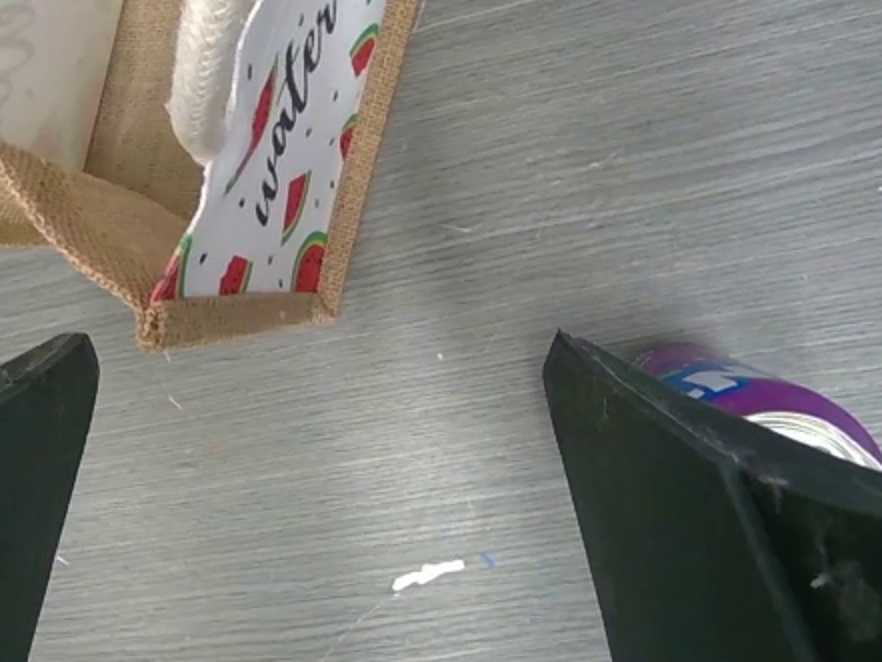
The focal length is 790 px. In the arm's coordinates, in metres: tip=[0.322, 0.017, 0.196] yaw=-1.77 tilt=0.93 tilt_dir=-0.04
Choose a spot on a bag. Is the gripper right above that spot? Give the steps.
Bag: at (227, 249)
Where the gripper would land: (414, 321)
Offset right in the image: about -0.034 m
Offset up in the image: about 0.023 m
Image right, in the arm's axes = (cos(yaw), sin(yaw)) = (cos(-1.77), sin(-1.77)) = (-0.198, -0.980)
Image up, in the arm's axes = (-sin(yaw), cos(yaw)) = (0.980, -0.198)
Move = offset right * image right + offset up * image up = -0.034 * (-0.198, -0.980) + 0.023 * (0.980, -0.198) = (0.029, 0.029) m
Goal = tip + move = (0.322, 0.017) + (0.029, 0.029) = (0.351, 0.046) m
Length of the move = sqrt(0.029^2 + 0.029^2) = 0.041 m
Lined up (within 0.02 m)? 0.041 >= 0.02, so no
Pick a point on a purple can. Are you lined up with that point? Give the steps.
Purple can: at (777, 405)
Where the gripper would land: (414, 321)
Offset right in the image: about 0.105 m
Offset up in the image: about -0.018 m
Image right, in the arm's axes = (cos(yaw), sin(yaw)) = (cos(-1.77), sin(-1.77)) = (-0.198, -0.980)
Image up, in the arm's axes = (-sin(yaw), cos(yaw)) = (0.980, -0.198)
Move = offset right * image right + offset up * image up = 0.105 * (-0.198, -0.980) + (-0.018) * (0.980, -0.198) = (-0.038, -0.099) m
Goal = tip + move = (0.322, 0.017) + (-0.038, -0.099) = (0.284, -0.082) m
Length of the move = sqrt((-0.038)^2 + (-0.099)^2) = 0.106 m
Lined up (within 0.02 m)? 0.106 >= 0.02, so no
